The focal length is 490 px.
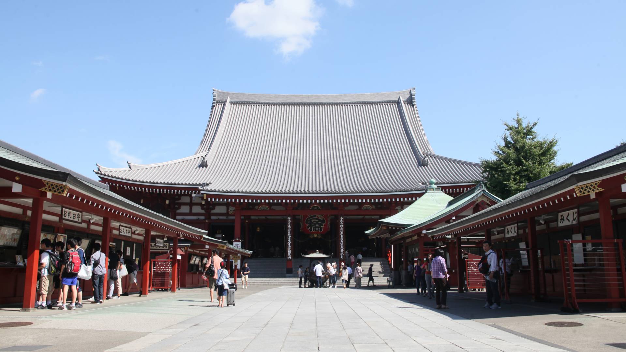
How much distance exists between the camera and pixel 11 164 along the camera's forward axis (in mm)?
9117

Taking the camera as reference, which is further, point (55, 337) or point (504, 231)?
point (504, 231)

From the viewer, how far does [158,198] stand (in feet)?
107

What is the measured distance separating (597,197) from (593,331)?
3.00 meters

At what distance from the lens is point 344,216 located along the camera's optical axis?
33.8m

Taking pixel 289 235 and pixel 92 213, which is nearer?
pixel 92 213

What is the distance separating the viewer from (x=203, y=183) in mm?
30656

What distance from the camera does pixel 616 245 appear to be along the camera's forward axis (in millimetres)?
10297

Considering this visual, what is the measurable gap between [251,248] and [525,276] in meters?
23.5

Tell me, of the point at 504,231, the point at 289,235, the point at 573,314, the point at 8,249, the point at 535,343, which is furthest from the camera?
the point at 289,235

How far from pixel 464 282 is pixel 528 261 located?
3662mm

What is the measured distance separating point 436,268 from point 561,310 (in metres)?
2.84

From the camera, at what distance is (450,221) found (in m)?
20.0

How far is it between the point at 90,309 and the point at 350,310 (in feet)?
19.7

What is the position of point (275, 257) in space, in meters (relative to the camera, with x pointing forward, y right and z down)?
(35.09, -2.65, 5.87)

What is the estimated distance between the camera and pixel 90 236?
15570mm

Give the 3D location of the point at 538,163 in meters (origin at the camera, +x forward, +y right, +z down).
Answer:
(25.30, 11.63, -0.65)

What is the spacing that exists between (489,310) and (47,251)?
32.3 feet

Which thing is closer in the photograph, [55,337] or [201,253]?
[55,337]

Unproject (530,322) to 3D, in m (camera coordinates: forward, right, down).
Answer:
(8.64, 3.84, 2.59)

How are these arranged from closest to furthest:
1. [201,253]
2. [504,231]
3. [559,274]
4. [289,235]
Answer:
1. [559,274]
2. [504,231]
3. [201,253]
4. [289,235]

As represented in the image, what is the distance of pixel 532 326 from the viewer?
8.20 meters

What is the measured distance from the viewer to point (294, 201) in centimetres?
3192
